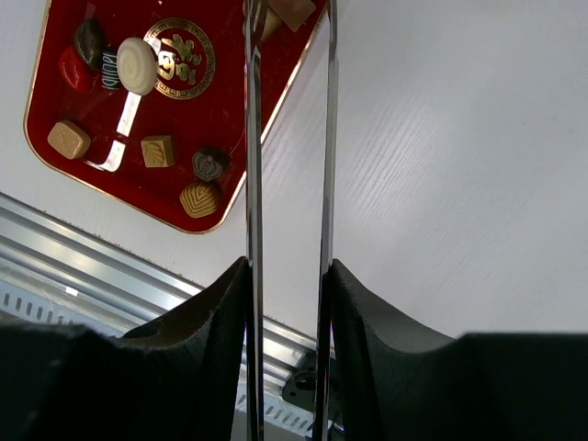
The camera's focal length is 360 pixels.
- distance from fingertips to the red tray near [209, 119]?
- 0.172 m.
